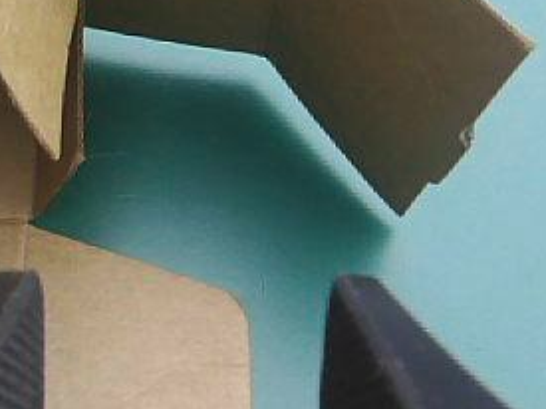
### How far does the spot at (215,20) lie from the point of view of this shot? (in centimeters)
Its depth is about 42.2 cm.

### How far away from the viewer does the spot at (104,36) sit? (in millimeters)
466 mm.

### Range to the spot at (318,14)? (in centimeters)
38.1 cm.

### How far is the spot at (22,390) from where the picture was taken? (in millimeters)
The depth is 108 mm.

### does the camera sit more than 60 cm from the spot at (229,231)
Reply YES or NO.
NO

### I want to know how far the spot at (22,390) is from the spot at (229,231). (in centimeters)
I'd say 32.4 cm.

